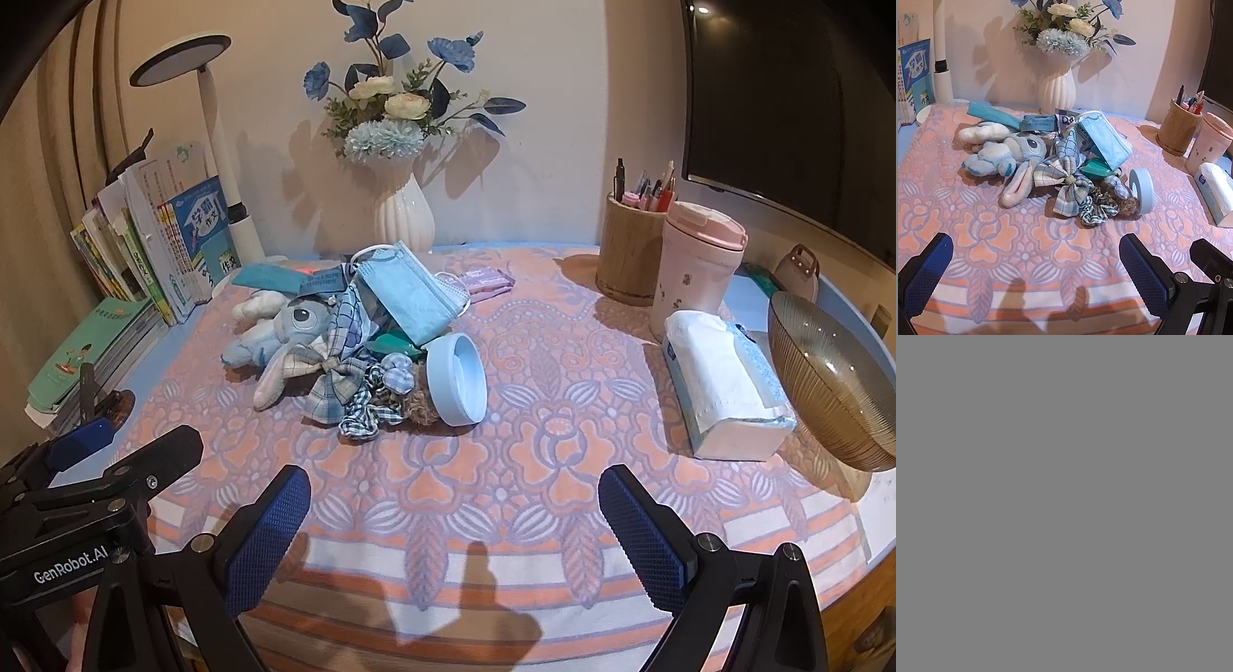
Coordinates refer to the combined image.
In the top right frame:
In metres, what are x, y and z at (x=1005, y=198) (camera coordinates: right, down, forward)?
(-0.078, 0.041, 0.249)

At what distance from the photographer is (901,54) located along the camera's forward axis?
274 millimetres

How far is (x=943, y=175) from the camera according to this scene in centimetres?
26.6

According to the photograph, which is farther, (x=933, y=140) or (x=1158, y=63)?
(x=1158, y=63)

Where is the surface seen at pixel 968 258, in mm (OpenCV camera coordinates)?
(-105, 101, 186)

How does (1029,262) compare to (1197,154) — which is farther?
(1197,154)

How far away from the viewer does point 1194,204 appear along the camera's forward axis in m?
0.325

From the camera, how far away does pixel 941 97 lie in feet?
1.413

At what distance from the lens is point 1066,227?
250 millimetres

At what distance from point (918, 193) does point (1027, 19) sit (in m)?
0.443

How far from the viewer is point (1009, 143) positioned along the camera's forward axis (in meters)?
0.290

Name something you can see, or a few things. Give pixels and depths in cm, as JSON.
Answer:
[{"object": "teal headband", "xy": [992, 114], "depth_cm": 30.3}, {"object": "blue plush toy", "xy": [1005, 155], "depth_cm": 27.4}, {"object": "blue face mask", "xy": [1105, 142], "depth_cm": 29.7}, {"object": "pale blue round lid", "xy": [1142, 189], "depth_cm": 24.7}, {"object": "flowered cloth", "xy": [985, 239], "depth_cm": 21.1}, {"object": "plaid bow", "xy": [1070, 193], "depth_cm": 25.6}]

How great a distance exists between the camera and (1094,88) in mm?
544

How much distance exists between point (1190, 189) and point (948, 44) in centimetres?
68.6

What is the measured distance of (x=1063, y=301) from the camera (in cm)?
17.3

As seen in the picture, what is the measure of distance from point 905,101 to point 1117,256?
537mm

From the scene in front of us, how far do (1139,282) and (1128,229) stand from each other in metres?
0.189

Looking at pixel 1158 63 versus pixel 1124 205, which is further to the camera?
pixel 1158 63
